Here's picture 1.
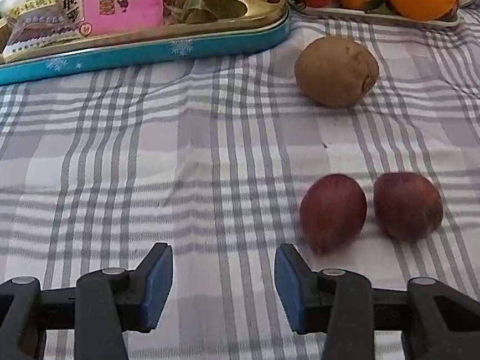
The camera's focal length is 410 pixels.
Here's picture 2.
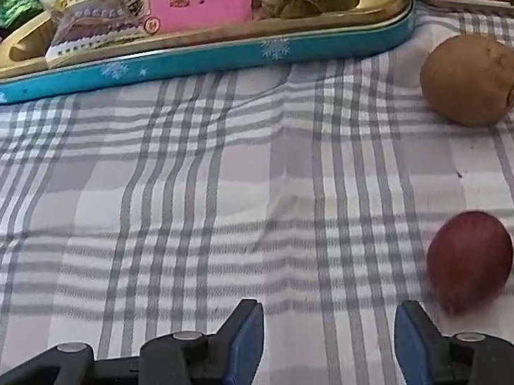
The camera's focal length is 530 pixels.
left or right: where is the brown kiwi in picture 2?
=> right
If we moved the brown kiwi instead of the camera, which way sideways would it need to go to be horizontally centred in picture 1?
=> left
